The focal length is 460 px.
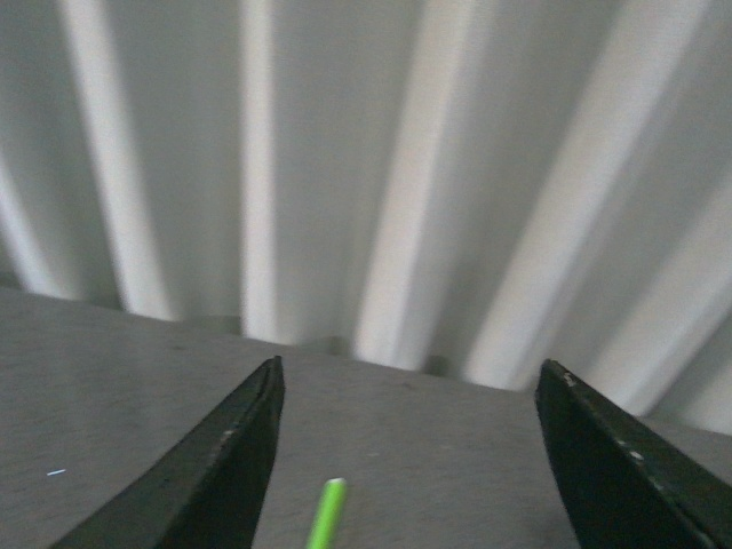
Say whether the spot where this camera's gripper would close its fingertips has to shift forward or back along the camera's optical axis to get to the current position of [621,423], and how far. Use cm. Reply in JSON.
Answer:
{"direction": "back", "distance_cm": 2.5}

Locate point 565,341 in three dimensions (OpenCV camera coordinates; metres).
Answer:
(0.251, 0.076, 0.573)

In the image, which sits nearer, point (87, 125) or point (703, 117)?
point (703, 117)

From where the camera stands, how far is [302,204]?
47.1 centimetres

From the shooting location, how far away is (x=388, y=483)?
1.468 ft

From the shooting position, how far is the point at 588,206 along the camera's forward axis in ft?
1.343

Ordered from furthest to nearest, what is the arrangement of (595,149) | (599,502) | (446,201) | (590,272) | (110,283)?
(110,283), (590,272), (446,201), (595,149), (599,502)

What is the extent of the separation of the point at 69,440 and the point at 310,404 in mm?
238

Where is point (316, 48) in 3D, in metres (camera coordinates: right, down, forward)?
(-0.043, -0.199, 0.388)

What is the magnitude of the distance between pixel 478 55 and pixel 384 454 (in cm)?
38.3

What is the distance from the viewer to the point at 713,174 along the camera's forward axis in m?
0.419

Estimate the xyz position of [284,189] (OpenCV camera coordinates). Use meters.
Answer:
(-0.080, -0.090, 0.449)

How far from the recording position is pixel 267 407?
86 mm

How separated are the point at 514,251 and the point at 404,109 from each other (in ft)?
0.631

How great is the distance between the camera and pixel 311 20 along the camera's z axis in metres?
0.374

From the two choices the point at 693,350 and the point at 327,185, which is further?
the point at 693,350

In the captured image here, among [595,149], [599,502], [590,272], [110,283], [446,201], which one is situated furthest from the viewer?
[110,283]

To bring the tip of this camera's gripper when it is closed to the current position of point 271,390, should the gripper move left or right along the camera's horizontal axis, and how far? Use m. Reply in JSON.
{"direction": "left", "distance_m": 0.027}

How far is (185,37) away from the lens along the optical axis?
0.415 meters

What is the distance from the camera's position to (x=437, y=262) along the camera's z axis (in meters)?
0.484

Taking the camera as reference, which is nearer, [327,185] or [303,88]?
[303,88]

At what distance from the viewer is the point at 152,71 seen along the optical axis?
1.368 feet

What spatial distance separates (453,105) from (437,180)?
0.067 m

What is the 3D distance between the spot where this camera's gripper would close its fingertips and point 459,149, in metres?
0.340

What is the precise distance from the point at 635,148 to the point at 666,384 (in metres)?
0.331

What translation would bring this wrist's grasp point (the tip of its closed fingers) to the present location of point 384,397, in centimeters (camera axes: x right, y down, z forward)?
(1.3, 11.6, 43.8)

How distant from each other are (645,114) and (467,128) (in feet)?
0.455
